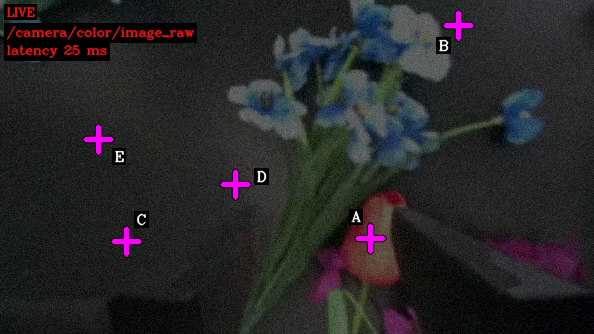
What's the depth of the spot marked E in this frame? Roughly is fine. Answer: Estimated at 25 cm.
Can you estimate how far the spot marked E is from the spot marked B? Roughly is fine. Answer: Roughly 25 cm in a straight line.
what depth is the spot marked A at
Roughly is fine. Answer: Close to 17 cm.
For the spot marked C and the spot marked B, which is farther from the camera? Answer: That would be the spot marked C.
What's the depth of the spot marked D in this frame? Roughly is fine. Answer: The camera is 22 cm from the spot marked D.
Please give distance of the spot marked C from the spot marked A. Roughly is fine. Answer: Estimated: 17 cm.
